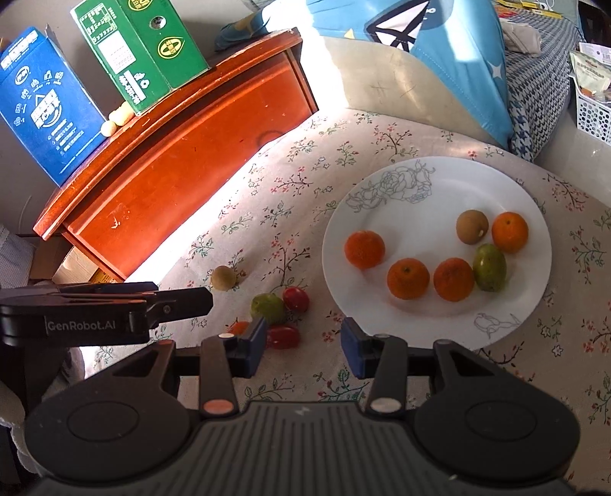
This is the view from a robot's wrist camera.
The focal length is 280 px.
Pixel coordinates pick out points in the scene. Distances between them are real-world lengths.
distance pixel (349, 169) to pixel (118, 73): 0.320 metres
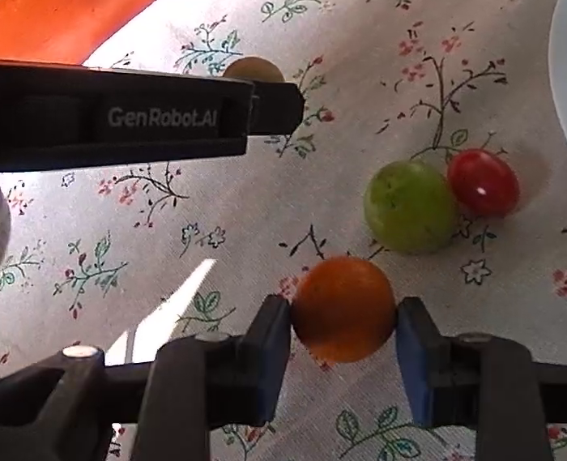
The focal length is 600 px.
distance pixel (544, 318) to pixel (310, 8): 0.193 metres
